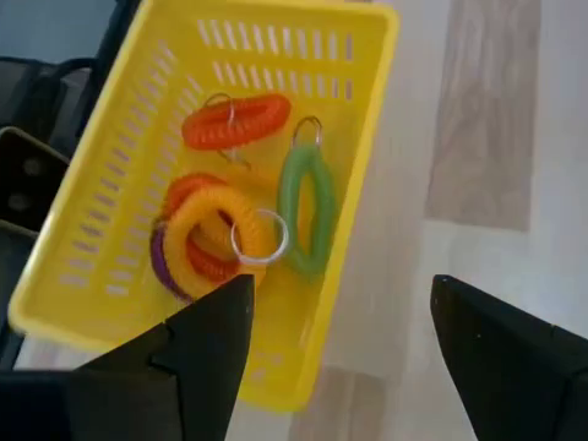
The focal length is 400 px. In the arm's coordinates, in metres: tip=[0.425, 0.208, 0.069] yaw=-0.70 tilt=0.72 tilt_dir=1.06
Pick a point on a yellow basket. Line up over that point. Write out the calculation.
Yellow basket: pixel (309, 50)
Spot straight below the gripper: (356, 320)
Error right in the image ≈ -0.015 m
Error up in the image ≈ 0.114 m
Image right, in the arm's axes = (cos(yaw), sin(yaw)) = (cos(-0.70), sin(-0.70)) = (0.765, -0.644)
Image up, in the arm's axes = (-sin(yaw), cos(yaw)) = (0.644, 0.765)
Move = error right * image right + error up * image up = -0.015 * (0.765, -0.644) + 0.114 * (0.644, 0.765) = (0.062, 0.097) m
Target = tip + move = (0.425, 0.208) + (0.062, 0.097) = (0.487, 0.305) m
Length of the move = sqrt(0.062^2 + 0.097^2) = 0.115 m
Lined up to begin with (within 0.02 m)? 0.115 >= 0.02, so no
